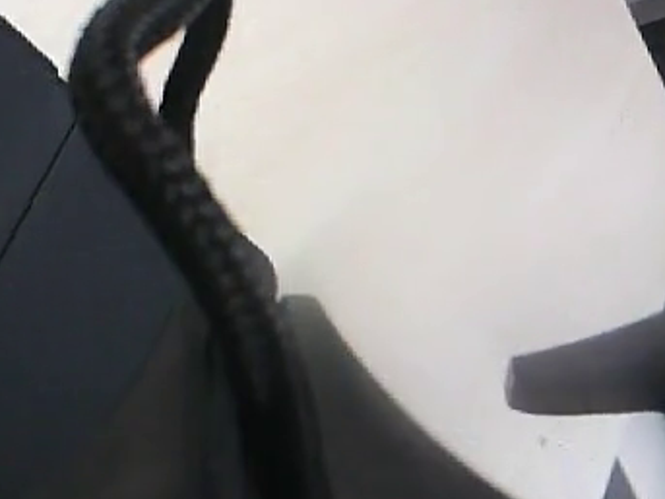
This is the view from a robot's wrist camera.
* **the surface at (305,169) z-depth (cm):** 47
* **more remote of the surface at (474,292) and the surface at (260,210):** surface at (474,292)
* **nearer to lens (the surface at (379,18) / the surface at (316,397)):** surface at (316,397)
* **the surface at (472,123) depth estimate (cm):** 61
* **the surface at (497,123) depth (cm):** 63
